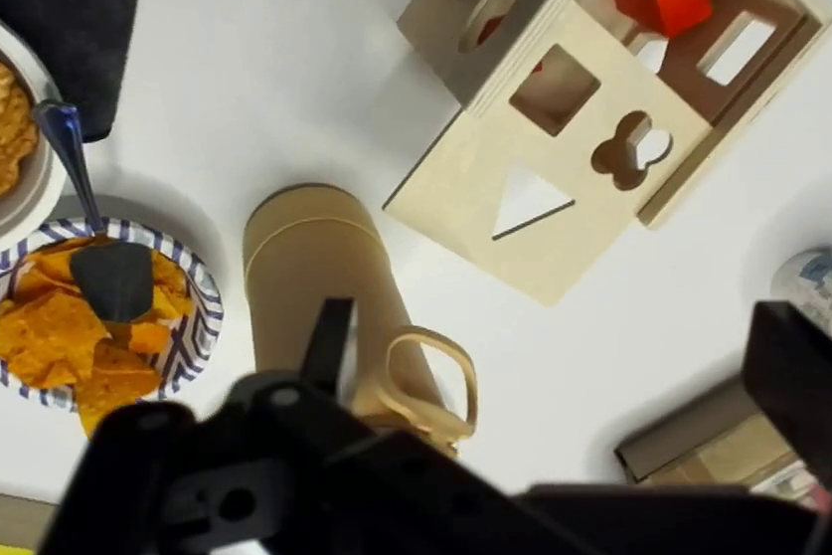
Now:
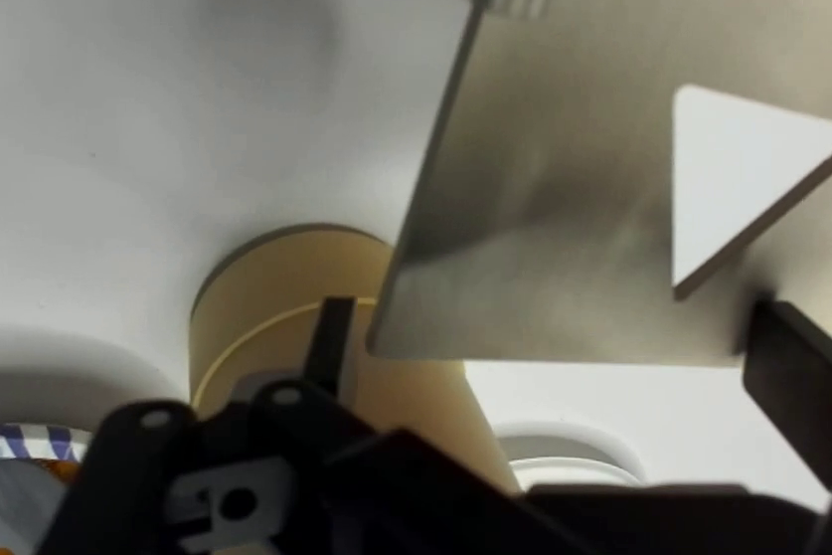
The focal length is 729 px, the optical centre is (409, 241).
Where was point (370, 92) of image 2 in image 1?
[386, 130]
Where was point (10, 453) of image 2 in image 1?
[152, 244]
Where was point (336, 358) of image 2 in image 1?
on the gripper
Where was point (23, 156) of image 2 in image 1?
[217, 102]
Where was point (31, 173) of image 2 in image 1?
[216, 111]
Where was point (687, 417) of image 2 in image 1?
[491, 389]
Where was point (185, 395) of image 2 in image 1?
[225, 258]
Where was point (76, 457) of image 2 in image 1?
[179, 259]
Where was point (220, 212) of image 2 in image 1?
[291, 163]
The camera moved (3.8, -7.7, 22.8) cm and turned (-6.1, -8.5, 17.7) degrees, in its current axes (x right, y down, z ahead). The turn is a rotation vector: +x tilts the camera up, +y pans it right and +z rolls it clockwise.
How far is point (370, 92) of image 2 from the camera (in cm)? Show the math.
In image 1: (386, 130)
Lens distortion: small
Corrected for the turn = (386, 130) rotated by (6.1, 8.5, -17.7) degrees = (448, 45)
Parallax in x = 448 - 370 = 78 px
Pixels from centre = 448 - 409 = 39 px
Depth = (focal length × move right - pixels from centre × move ahead) / parallax = (729 × 3.8 - 39 × 22.8) / 78 = (2770.2 - 889.2) / 78 = 1881 / 78 = 24.1 cm
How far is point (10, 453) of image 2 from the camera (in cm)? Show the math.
In image 1: (152, 244)
Lens distortion: small
Corrected for the turn = (152, 244) rotated by (6.1, 8.5, -17.7) degrees = (268, 228)
Parallax in x = 268 - 10 = 258 px
Pixels from centre = 268 - 409 = -141 px
Depth = (focal length × move right - pixels from centre × move ahead) / parallax = (729 × 3.8 - (-141) × 22.8) / 258 = (2770.2 - (-3214.8)) / 258 = 5985 / 258 = 23.2 cm
